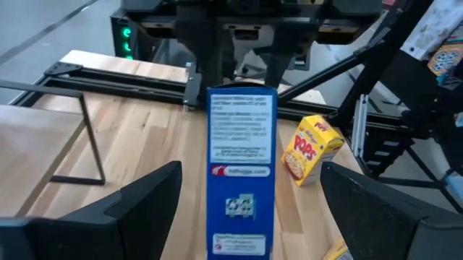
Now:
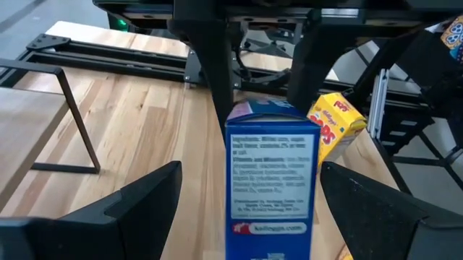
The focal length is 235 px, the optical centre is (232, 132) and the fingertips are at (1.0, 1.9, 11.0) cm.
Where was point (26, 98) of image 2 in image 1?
[49, 117]
